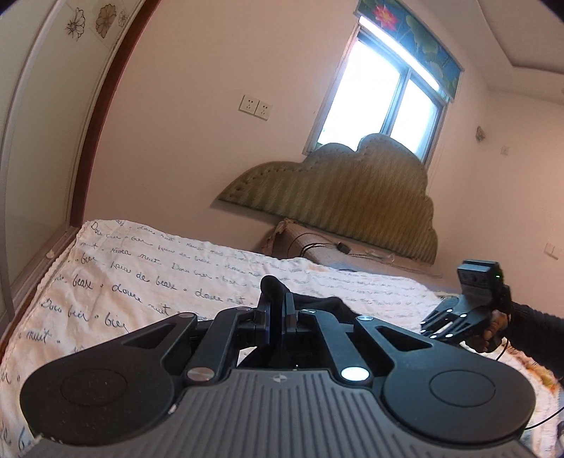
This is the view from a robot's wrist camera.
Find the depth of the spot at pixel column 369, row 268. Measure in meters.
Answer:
Maybe 1.24 metres.
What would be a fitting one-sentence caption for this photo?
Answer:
A gripper reaches over a bed in a bedroom with a tall window.
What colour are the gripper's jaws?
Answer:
Black
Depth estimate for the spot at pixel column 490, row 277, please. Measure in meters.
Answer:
About 0.29 metres from the camera.
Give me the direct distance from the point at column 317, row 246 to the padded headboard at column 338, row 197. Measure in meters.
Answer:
Close to 0.50 metres.
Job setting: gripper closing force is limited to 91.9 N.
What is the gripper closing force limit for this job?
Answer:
91.9 N
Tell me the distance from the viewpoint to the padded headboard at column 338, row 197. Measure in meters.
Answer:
Roughly 1.59 metres.
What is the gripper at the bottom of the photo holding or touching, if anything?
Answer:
It appears to be touching or gripping a dark, bunched-up piece of fabric.
